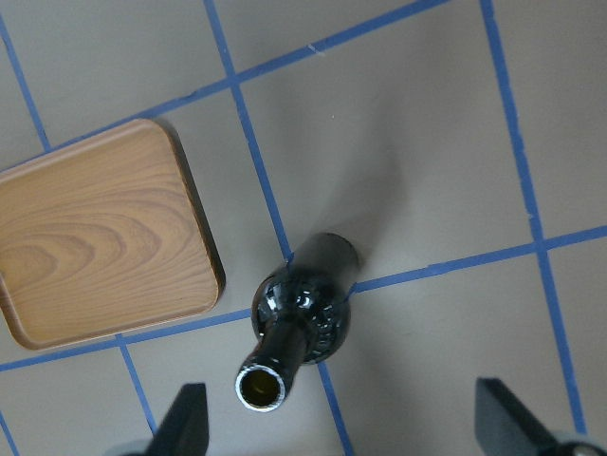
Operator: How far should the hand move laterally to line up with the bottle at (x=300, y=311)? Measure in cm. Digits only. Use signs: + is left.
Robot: 1.6
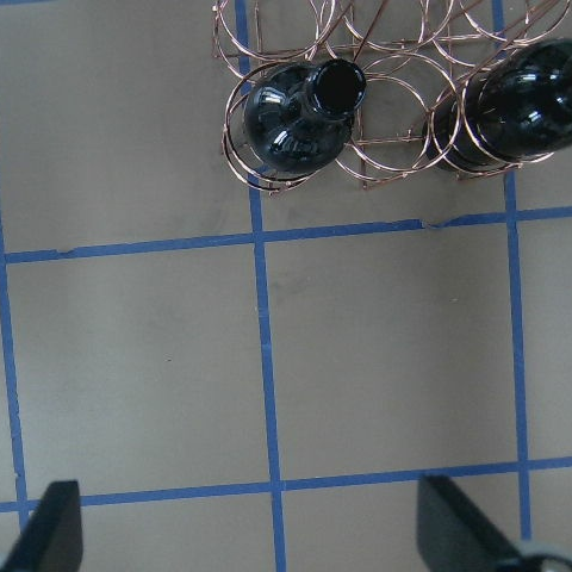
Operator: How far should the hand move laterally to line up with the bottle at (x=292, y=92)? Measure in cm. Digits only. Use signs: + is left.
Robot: -4.1
